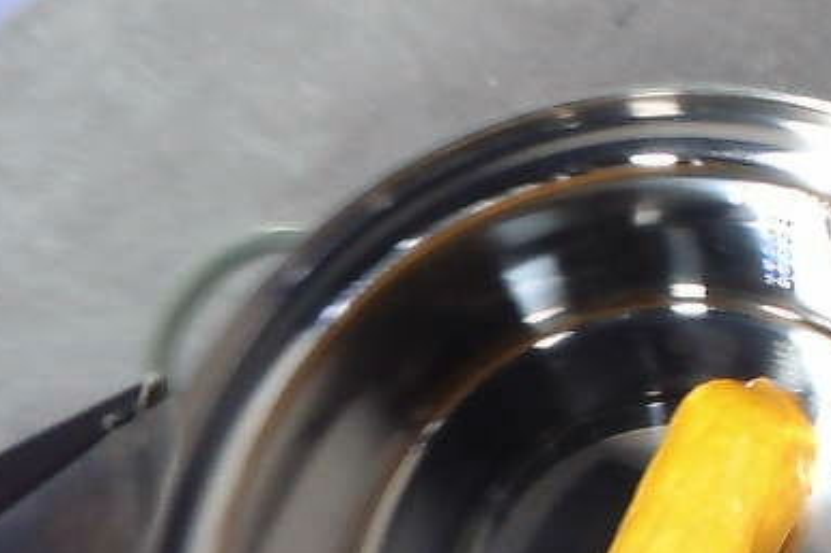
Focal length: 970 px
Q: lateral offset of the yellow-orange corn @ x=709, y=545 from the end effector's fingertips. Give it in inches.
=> 1.9 inches to the right, approximately.
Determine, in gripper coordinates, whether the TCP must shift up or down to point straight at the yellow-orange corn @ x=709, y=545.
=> You'd move down.
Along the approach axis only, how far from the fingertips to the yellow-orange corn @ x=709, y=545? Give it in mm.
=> 79 millimeters or so.
